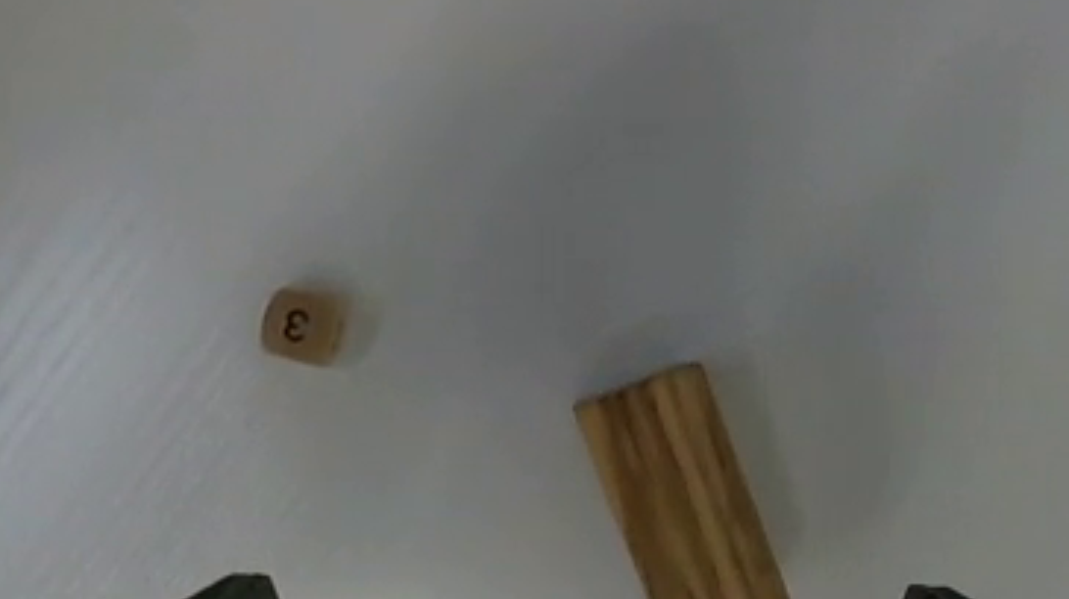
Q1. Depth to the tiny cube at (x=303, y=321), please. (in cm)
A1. That's 26.0 cm.

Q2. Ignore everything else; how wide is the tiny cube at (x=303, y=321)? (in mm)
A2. 17 mm wide.

